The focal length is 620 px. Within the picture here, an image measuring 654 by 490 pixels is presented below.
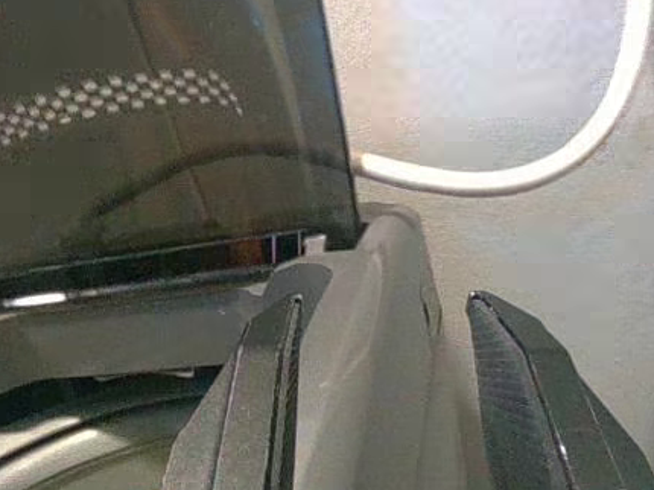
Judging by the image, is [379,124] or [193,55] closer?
[193,55]

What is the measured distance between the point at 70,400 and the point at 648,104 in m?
0.554

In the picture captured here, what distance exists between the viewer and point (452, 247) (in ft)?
1.942

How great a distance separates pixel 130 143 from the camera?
0.477 m

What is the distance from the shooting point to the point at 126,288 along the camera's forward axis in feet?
1.598

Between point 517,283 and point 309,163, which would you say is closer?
point 309,163

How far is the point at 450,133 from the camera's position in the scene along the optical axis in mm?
574

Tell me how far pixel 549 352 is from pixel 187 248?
41.7 centimetres

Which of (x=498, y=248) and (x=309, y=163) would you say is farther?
(x=498, y=248)

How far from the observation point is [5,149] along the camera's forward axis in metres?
0.495

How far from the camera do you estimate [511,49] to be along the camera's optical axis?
0.547 m

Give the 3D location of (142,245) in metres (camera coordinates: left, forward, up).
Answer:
(0.149, 0.493, -0.001)

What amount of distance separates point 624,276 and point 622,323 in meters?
0.045

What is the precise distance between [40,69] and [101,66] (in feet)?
0.182

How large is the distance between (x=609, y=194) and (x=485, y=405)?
1.653 ft

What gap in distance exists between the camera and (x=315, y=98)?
17.13 inches

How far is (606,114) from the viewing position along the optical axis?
43.2 centimetres

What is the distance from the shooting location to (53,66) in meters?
0.462

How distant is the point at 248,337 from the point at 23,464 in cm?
50.5

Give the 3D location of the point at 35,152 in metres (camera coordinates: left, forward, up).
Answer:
(0.235, 0.492, 0.074)

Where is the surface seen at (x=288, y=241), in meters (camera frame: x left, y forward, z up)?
(0.029, 0.462, 0.003)
